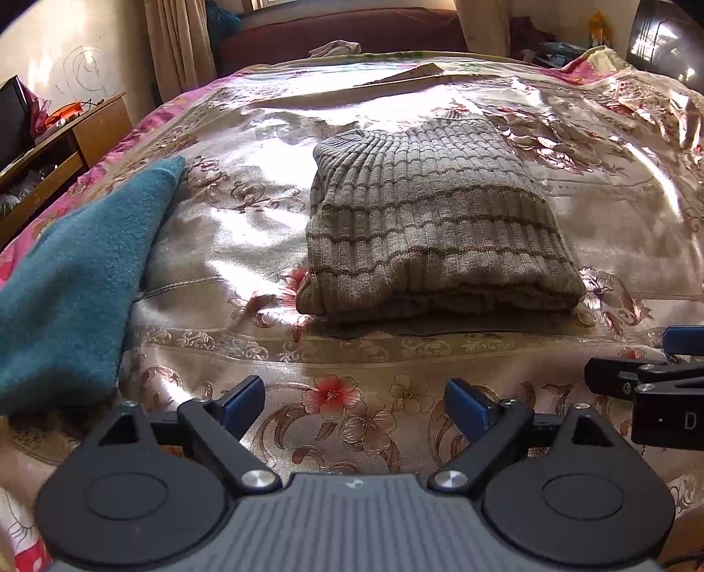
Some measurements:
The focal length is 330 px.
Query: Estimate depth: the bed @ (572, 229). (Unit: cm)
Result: 25 cm
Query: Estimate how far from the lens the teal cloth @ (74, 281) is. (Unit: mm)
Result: 183 mm
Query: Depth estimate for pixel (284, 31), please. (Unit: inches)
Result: 60 in
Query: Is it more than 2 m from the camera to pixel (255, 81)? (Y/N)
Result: N
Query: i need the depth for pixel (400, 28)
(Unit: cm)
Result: 145 cm
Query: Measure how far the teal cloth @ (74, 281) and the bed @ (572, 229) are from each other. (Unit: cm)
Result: 43 cm
